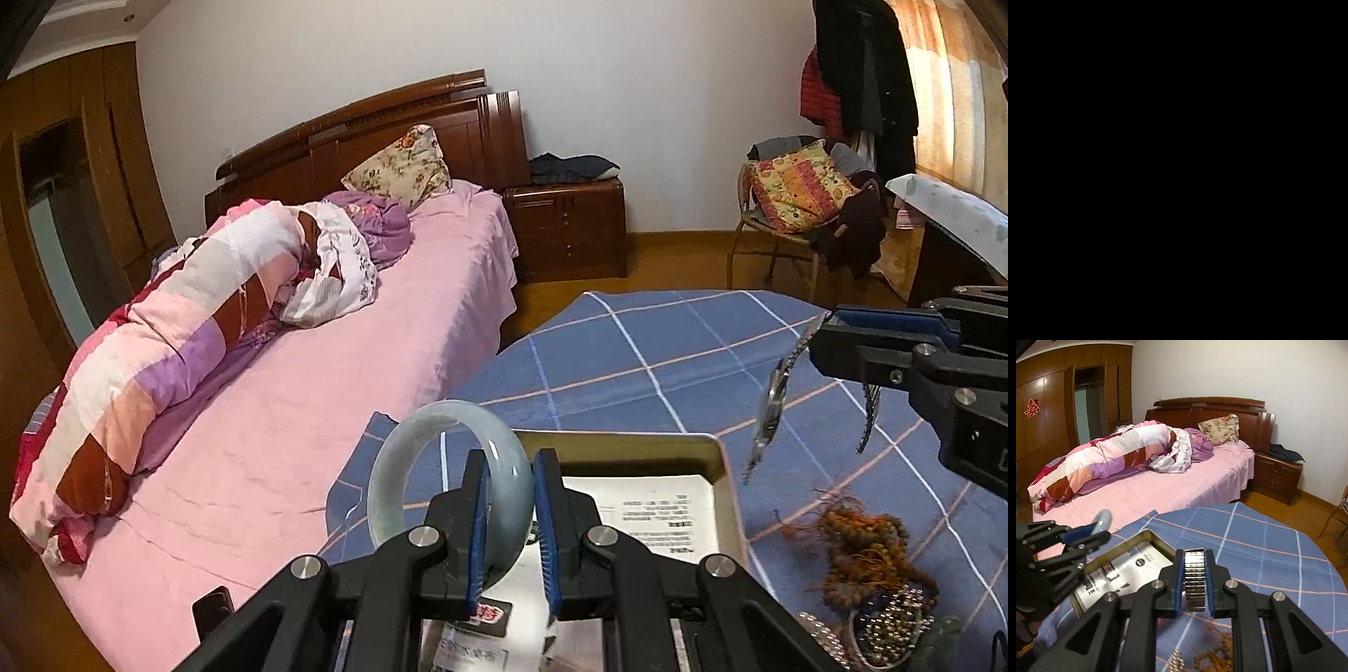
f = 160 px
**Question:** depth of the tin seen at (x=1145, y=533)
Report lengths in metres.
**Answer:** 0.30m.

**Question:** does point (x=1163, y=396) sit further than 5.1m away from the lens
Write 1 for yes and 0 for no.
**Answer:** 0

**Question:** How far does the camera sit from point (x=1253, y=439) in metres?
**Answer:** 1.50m.

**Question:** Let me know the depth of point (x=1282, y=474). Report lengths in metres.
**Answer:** 1.35m.

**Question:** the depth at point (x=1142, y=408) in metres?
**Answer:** 2.55m.

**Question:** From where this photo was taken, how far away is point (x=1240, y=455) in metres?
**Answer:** 1.36m.

